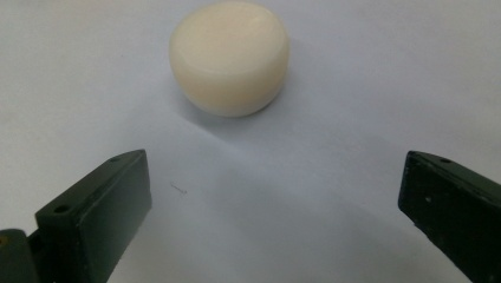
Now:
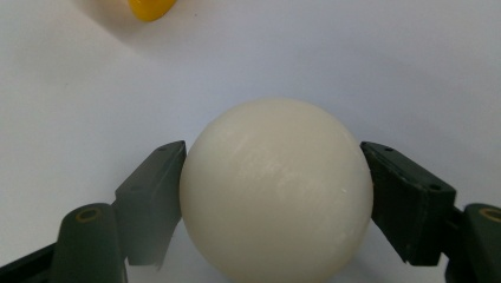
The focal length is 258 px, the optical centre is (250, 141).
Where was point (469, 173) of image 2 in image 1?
[343, 19]
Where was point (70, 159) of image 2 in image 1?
[40, 49]
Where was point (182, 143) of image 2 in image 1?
on the gripper
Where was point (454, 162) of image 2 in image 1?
[332, 14]
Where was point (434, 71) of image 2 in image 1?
out of view
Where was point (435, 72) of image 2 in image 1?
out of view
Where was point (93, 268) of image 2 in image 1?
on the gripper
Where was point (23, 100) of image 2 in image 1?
out of view
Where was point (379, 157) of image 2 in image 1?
on the gripper
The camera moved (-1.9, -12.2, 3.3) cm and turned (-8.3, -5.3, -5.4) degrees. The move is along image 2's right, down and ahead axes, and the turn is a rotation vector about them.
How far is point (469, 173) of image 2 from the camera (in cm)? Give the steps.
Same point in image 1: (343, 19)
Lens distortion: small
Corrected for the turn = (343, 19) rotated by (8.3, 5.3, 5.4) degrees = (395, -25)
Parallax in y = -25 - 173 = -198 px
Pixels from centre = -25 - 141 = -166 px
Depth = (focal length · move down - pixels from centre · move ahead) / parallax = (258 · (-12.2) - (-166) · 3.3) / (-198) = (-3147.6 - (-547.8)) / (-198) = -2599.8 / (-198) = 13.1 cm
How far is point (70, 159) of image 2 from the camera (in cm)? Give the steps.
Same point in image 1: (40, 49)
Lens distortion: small
Corrected for the turn = (40, 49) rotated by (8.3, 5.3, 5.4) degrees = (76, -6)
Parallax in y = -6 - 159 = -165 px
Pixels from centre = -6 - 141 = -147 px
Depth = (focal length · move down - pixels from centre · move ahead) / parallax = (258 · (-12.2) - (-147) · 3.3) / (-165) = (-3147.6 - (-485.1)) / (-165) = -2662.5 / (-165) = 16.1 cm
